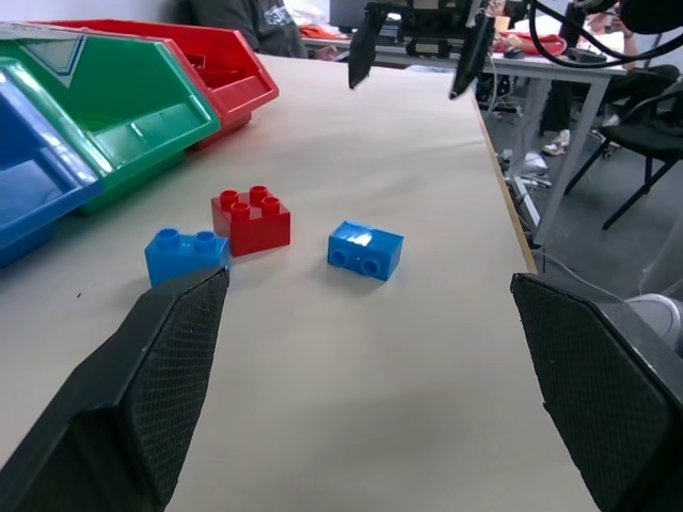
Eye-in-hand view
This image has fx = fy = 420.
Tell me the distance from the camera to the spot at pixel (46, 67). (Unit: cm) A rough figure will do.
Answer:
29 cm
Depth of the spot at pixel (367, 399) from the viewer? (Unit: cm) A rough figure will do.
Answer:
14 cm
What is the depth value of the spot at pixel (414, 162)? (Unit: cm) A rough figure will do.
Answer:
33 cm
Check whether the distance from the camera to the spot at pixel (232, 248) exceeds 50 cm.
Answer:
nope
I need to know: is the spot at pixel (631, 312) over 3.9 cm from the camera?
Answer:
yep
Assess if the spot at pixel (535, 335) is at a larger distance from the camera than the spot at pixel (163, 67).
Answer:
nope
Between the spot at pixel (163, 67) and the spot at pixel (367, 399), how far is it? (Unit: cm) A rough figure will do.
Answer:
26 cm
